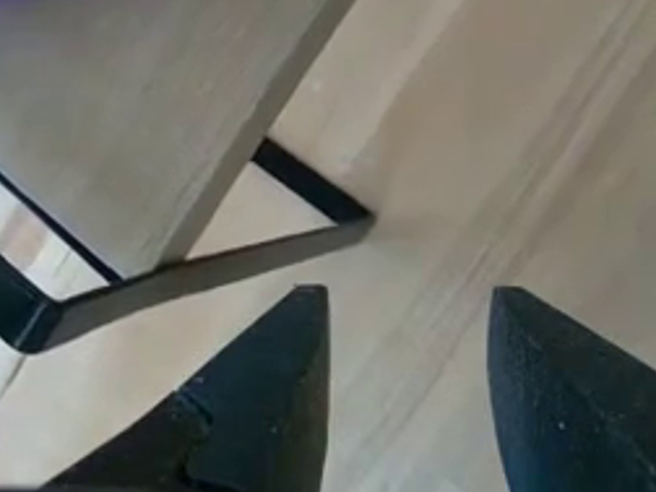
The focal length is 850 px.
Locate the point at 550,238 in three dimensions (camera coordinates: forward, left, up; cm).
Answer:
(28.3, -7.5, 0.3)

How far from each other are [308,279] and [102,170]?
156mm

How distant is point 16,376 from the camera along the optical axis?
0.351 metres

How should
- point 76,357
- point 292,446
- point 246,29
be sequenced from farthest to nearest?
point 76,357 > point 246,29 > point 292,446

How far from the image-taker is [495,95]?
0.286 meters

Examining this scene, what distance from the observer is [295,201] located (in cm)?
30.9

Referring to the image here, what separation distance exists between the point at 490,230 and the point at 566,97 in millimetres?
51

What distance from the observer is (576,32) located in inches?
10.90

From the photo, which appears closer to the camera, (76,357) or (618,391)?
(618,391)

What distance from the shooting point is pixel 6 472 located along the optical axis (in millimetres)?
354

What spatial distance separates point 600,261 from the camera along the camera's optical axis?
10.94 inches

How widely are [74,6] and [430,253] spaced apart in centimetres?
16.4

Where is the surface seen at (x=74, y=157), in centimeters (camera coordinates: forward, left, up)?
(16.3, 4.9, 1.7)

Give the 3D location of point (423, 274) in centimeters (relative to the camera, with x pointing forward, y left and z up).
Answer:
(29.7, -3.3, -1.0)

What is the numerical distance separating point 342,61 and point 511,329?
0.224 m

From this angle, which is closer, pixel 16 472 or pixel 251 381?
pixel 251 381

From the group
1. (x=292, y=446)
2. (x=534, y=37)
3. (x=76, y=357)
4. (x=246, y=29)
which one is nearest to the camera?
(x=292, y=446)

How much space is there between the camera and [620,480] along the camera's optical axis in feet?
0.228

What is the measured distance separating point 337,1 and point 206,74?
0.028 meters

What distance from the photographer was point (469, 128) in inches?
11.39

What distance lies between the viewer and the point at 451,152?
292 mm

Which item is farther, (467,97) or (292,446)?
(467,97)

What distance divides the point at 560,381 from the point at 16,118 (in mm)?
126
